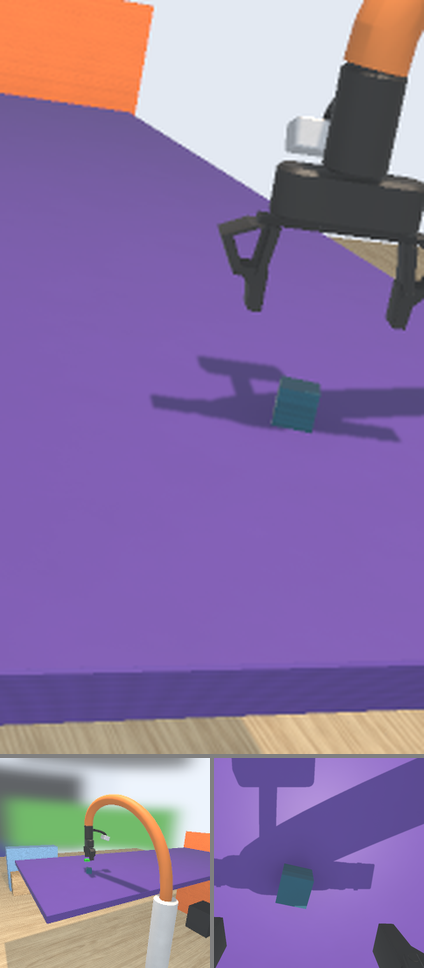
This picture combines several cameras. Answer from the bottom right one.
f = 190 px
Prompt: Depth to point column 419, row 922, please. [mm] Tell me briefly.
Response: In this image, the depth of point column 419, row 922 is roughly 236 millimetres.

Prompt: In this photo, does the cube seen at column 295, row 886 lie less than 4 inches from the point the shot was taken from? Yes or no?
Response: No

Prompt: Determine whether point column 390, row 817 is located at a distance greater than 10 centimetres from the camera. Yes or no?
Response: Yes

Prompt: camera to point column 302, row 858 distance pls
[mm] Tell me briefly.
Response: Point column 302, row 858 is at a depth of 195 millimetres.

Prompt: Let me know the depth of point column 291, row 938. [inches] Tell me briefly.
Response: From the lens, point column 291, row 938 is about 8.9 inches away.

